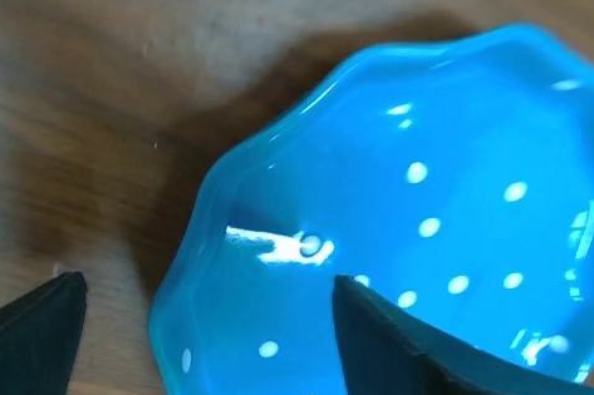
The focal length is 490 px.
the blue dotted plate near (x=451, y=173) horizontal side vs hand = Right
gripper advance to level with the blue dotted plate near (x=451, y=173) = 40 mm
